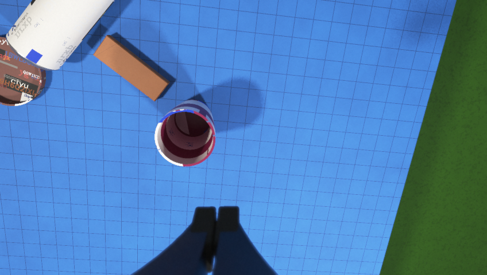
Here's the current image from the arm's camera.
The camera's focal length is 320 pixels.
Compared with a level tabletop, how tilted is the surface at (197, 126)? 0°.
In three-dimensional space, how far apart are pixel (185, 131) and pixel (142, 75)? 8.1 cm.
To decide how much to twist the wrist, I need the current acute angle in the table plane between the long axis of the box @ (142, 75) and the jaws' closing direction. 41°.
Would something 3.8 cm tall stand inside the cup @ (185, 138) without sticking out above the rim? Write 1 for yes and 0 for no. 1
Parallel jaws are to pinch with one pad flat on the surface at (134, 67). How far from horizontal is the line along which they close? 90°.
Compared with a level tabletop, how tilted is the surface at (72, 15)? 33°.
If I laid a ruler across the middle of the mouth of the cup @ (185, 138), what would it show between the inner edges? 5.3 cm.
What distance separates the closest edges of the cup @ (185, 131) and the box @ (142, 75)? 2.2 cm.
